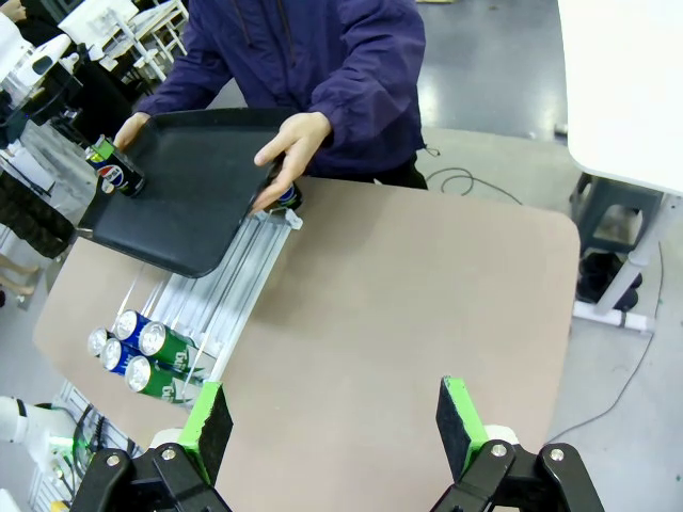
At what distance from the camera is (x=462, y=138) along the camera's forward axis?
1865mm

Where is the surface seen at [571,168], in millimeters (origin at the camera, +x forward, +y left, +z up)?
(1599, -1101, 460)

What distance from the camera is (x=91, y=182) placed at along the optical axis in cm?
205.8

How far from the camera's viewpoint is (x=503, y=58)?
82.51 inches

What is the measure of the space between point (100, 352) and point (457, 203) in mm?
636

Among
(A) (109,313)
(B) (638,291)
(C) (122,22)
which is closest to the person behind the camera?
(A) (109,313)

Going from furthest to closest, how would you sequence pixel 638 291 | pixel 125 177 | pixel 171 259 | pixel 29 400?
1. pixel 29 400
2. pixel 638 291
3. pixel 125 177
4. pixel 171 259

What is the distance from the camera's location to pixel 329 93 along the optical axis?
0.51 metres

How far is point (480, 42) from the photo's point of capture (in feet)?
7.34

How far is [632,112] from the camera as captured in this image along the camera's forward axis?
60.2 cm

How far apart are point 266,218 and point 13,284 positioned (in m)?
2.94

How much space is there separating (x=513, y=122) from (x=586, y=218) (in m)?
0.86

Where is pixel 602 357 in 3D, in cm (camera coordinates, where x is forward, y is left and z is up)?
(121.4, -99.1, -35.9)

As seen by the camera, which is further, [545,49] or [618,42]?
[545,49]

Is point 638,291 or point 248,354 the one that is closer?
point 248,354

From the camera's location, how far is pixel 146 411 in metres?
0.61

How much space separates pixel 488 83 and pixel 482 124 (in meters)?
0.38

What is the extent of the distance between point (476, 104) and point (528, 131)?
0.36 metres

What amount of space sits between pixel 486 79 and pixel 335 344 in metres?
2.10

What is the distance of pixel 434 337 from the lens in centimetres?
52.5

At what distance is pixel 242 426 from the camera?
21.43 inches

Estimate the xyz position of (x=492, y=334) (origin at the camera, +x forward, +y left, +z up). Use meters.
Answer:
(0.502, -0.207, -0.098)
